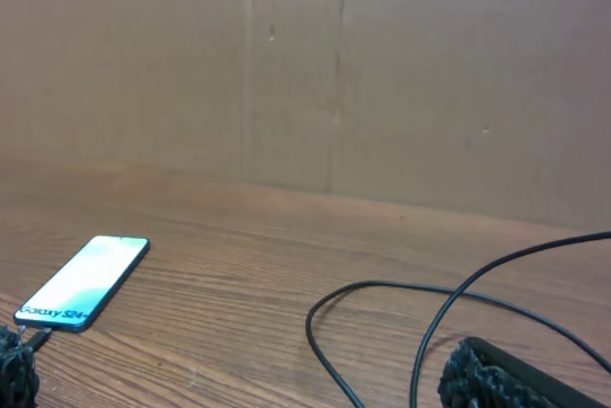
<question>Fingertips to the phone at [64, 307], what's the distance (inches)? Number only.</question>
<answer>14.0</answer>
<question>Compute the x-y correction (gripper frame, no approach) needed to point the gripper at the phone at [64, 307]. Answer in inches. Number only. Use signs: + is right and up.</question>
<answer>[-6.9, -7.3]</answer>
